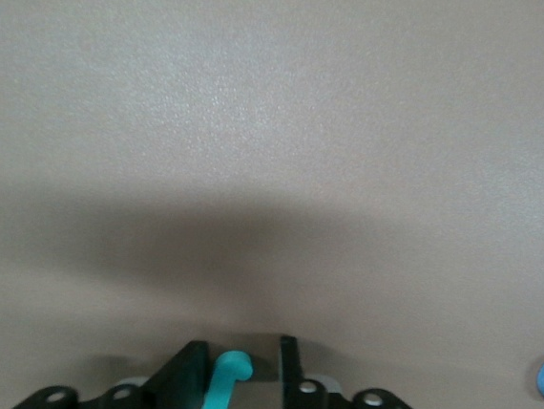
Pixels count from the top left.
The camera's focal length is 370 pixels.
Estimate depth: the spot at (312, 229). Use a full sentence.
From where the picture was taken, the spot at (312, 229) is about 150 millimetres away.

Which is closer to where the photo was taken from, the spot at (178, 403) or the spot at (537, 120)? Use a full sentence.
In this photo, of the spot at (178, 403) and the spot at (537, 120), the one closer to the camera is the spot at (178, 403).

Compared with the spot at (346, 381), is the spot at (8, 247) closer to the camera?
Yes

